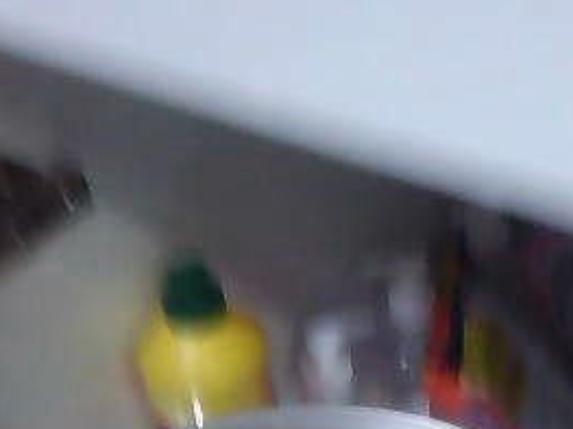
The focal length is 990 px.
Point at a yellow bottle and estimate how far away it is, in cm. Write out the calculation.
Position in the image: (201, 351)
Edges: (136, 361), (255, 323)
Apparent size = √((255 - 136)² + (361 - 323)²) = 125 px
Real size ≈ 6.1 cm
Distance from the camera = focal length · real size / apparent size = 990 · 6.1 / 125 = 48.3 cm
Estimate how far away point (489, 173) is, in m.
0.17
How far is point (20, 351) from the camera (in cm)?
46.2
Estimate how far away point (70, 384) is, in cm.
49.2
